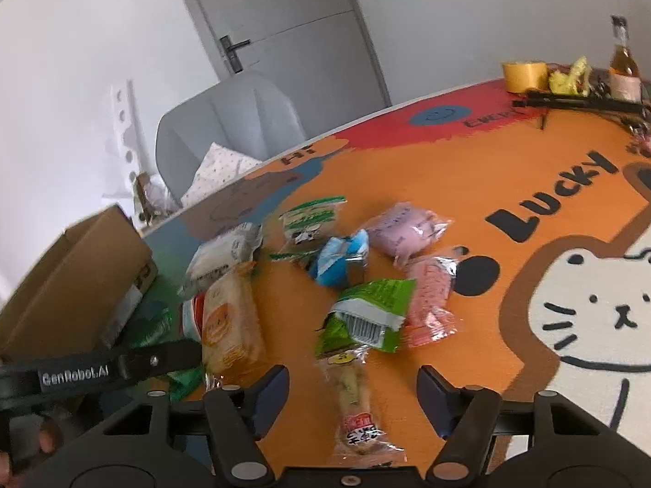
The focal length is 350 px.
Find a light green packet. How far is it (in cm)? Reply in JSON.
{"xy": [370, 313], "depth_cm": 17.5}
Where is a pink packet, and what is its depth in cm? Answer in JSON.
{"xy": [403, 230], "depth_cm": 22.2}
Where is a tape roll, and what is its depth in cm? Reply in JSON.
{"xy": [520, 75], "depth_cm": 41.1}
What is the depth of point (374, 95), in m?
1.799
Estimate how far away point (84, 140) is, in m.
1.325
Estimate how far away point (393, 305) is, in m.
0.173
